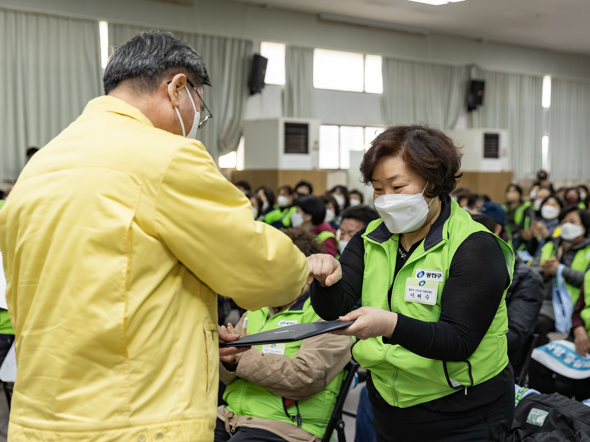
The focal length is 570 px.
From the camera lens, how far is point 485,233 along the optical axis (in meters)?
1.41

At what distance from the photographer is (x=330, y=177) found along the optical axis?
37.2ft

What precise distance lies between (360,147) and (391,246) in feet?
36.6

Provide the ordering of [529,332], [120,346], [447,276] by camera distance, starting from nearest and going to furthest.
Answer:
1. [120,346]
2. [447,276]
3. [529,332]

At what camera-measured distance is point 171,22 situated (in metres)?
9.92

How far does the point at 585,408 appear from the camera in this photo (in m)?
1.94

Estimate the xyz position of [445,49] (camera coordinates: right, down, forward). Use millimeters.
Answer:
(3469, -3965, 13102)

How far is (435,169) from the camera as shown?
4.73 ft

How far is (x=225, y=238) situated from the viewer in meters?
1.05

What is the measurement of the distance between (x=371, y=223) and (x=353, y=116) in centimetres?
1068

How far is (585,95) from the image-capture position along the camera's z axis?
15.6 meters

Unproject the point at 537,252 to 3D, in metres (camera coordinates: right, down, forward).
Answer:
(2.31, 0.30, 5.41)

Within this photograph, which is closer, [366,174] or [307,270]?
[307,270]

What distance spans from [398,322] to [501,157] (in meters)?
12.3

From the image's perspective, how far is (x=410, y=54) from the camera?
1256 centimetres

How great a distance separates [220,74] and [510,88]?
7.75 meters

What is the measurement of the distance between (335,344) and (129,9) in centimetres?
885

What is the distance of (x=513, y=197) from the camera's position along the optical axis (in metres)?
8.66

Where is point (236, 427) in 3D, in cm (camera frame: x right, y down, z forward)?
(-22, 78, 213)

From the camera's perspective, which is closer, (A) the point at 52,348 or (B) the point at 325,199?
(A) the point at 52,348

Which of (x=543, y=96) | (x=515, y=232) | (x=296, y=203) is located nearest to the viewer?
(x=296, y=203)

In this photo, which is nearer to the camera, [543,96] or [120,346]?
[120,346]

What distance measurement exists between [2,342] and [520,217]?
22.5ft
